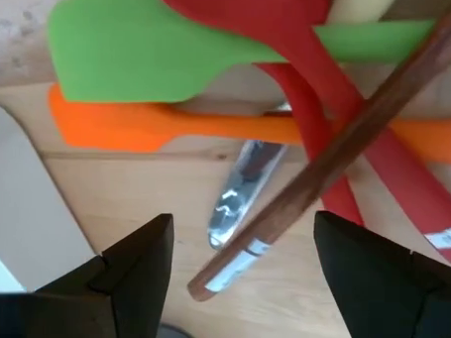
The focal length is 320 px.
<question>If this image were projected onto a thin screen and watched from in front of the screen, would the red spoon @ [261, 11] appear to the right or left of the green spatula @ [135, 55]?</question>
<answer>Right</answer>
<question>If the green spatula @ [135, 55] slid sideways at a constant speed, which way, left or right, would get it out of the photo later?</question>
<answer>Right</answer>
